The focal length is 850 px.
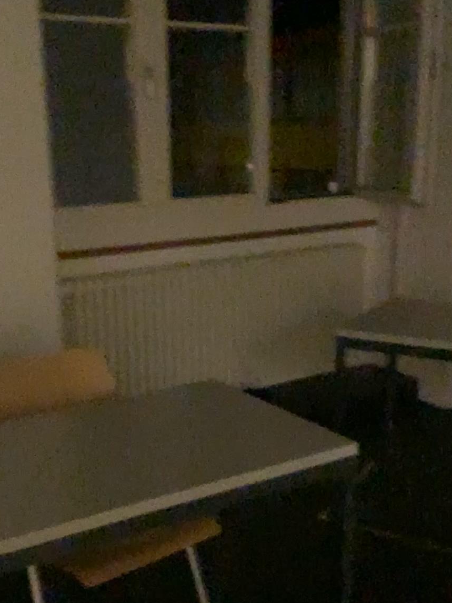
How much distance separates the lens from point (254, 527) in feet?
9.83

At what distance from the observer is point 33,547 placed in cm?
150

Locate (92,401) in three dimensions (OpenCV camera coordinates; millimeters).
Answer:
(-363, 272, 2282)

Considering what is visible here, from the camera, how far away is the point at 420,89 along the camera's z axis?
4071 millimetres

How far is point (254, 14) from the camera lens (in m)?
3.87

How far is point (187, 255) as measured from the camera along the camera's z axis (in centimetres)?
373

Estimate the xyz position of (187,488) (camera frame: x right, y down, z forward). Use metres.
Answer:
(-0.08, 0.37, 1.67)

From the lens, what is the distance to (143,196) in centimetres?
371

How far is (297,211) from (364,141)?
1.85 feet

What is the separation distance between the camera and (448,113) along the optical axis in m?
4.05

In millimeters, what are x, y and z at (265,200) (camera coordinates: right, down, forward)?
(193, -486, 4116)

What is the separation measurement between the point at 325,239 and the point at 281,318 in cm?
50

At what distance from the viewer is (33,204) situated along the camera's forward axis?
283 centimetres

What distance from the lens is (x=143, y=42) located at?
3583 millimetres
